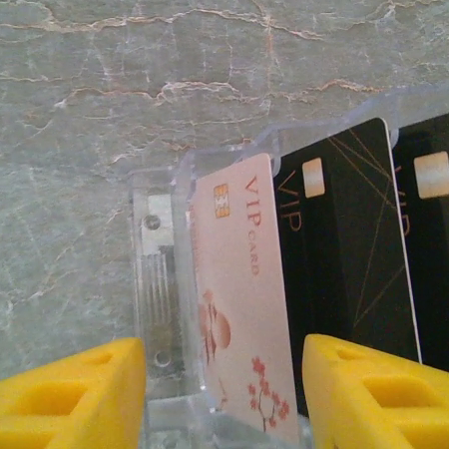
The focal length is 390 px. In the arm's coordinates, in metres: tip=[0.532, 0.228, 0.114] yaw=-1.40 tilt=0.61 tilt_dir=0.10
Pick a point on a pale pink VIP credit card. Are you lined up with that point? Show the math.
Pale pink VIP credit card: pixel (235, 241)
Spot straight below the gripper: (216, 325)
Error right in the picture ~ 0.006 m
Error up in the picture ~ 0.028 m
Picture right, in the arm's axes = (cos(yaw), sin(yaw)) = (cos(-1.40), sin(-1.40)) = (0.170, -0.985)
Picture up, in the arm's axes = (-sin(yaw), cos(yaw)) = (0.985, 0.170)
Move = error right * picture right + error up * picture up = 0.006 * (0.170, -0.985) + 0.028 * (0.985, 0.170) = (0.029, -0.001) m
Goal = tip + move = (0.532, 0.228) + (0.029, -0.001) = (0.561, 0.227) m
Length of the move = sqrt(0.029**2 + (-0.001)**2) = 0.029 m
Lined up (within 0.02 m)? 0.029 >= 0.02, so no
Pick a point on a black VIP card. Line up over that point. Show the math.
Black VIP card: pixel (335, 202)
Spot straight below the gripper: (216, 325)
Error right in the picture ~ 0.032 m
Error up in the picture ~ 0.038 m
Picture right, in the arm's axes = (cos(yaw), sin(yaw)) = (cos(-1.40), sin(-1.40)) = (0.170, -0.985)
Picture up, in the arm's axes = (-sin(yaw), cos(yaw)) = (0.985, 0.170)
Move = error right * picture right + error up * picture up = 0.032 * (0.170, -0.985) + 0.038 * (0.985, 0.170) = (0.043, -0.025) m
Goal = tip + move = (0.532, 0.228) + (0.043, -0.025) = (0.575, 0.203) m
Length of the move = sqrt(0.043**2 + (-0.025)**2) = 0.050 m
Lined up to begin with (within 0.02 m)? 0.050 >= 0.02, so no
